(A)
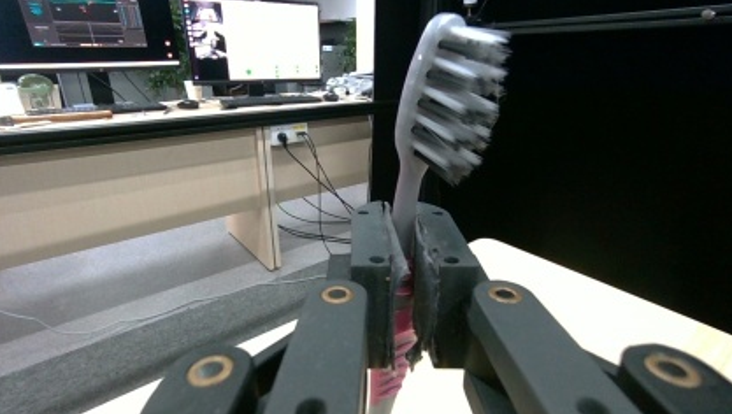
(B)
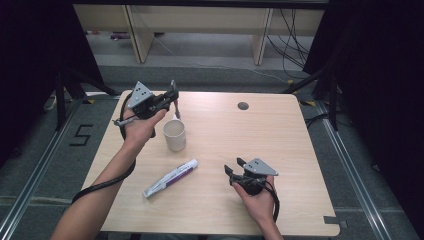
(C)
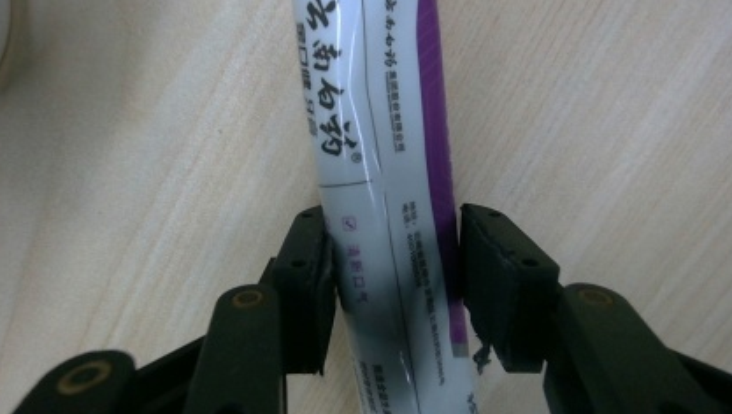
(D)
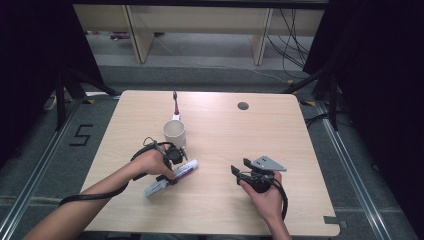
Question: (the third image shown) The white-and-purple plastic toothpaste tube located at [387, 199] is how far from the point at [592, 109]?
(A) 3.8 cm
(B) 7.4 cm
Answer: B

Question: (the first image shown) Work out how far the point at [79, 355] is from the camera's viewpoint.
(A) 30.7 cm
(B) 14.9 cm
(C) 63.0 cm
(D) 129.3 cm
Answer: D

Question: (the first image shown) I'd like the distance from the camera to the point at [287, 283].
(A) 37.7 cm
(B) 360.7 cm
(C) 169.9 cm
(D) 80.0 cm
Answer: C

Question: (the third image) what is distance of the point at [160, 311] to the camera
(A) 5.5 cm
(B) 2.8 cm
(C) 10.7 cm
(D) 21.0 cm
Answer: C

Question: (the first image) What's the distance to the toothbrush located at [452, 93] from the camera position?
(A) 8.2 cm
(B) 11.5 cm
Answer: A

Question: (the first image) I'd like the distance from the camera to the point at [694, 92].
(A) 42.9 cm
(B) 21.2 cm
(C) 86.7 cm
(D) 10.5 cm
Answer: C

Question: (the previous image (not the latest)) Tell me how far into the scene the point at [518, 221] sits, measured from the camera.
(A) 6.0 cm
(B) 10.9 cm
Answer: B

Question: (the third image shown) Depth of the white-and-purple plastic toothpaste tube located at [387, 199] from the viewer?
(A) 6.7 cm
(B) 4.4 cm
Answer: A

